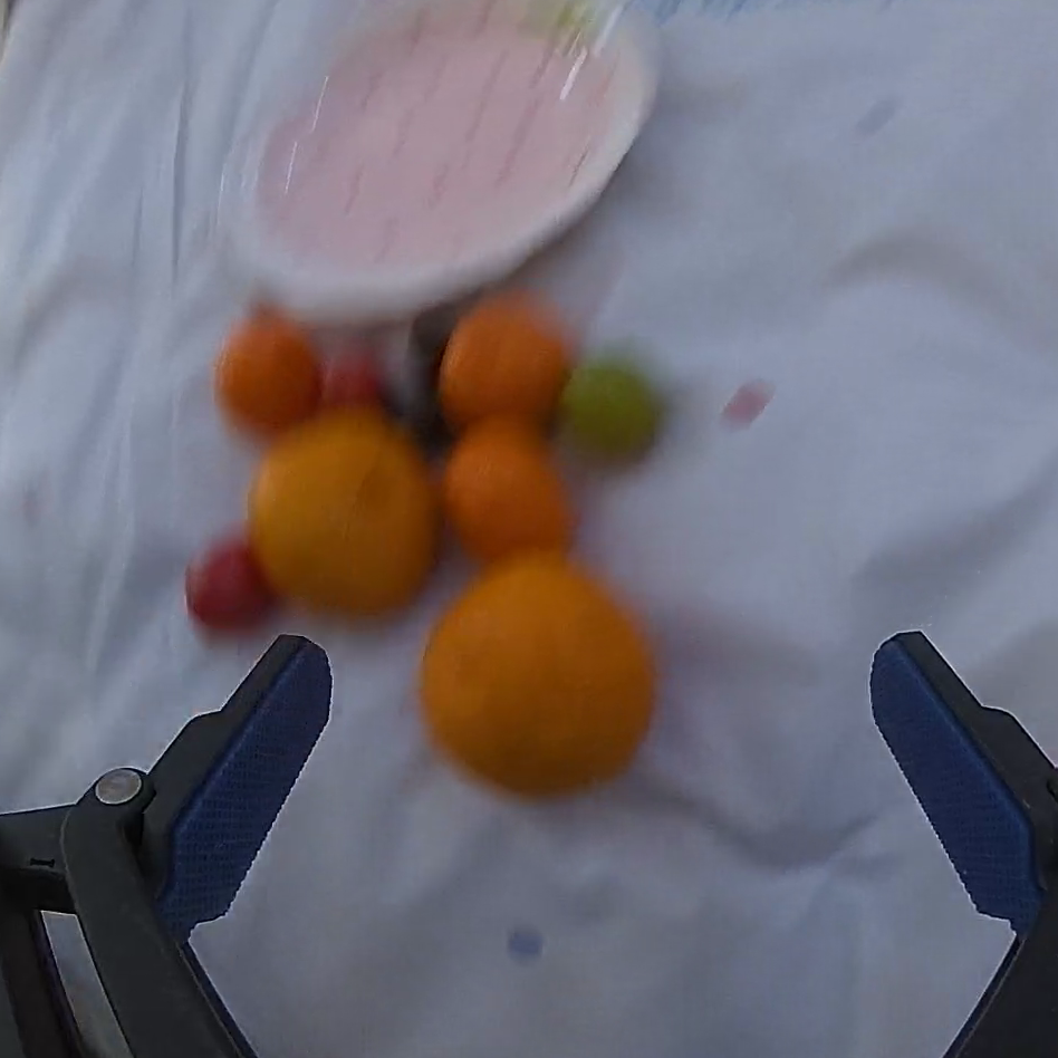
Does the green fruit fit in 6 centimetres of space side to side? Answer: yep
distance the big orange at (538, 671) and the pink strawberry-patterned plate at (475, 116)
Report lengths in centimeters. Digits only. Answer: 24.4
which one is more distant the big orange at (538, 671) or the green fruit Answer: green fruit
